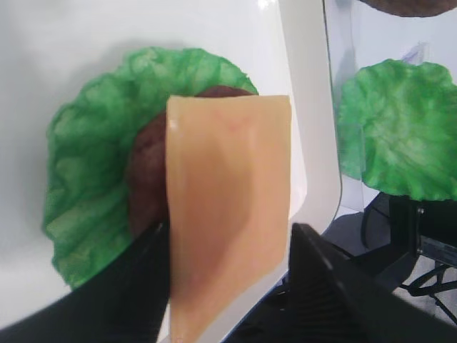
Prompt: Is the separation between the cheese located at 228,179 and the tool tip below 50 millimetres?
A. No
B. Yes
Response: B.

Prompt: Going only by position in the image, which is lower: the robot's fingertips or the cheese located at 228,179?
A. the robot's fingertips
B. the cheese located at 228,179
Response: A.

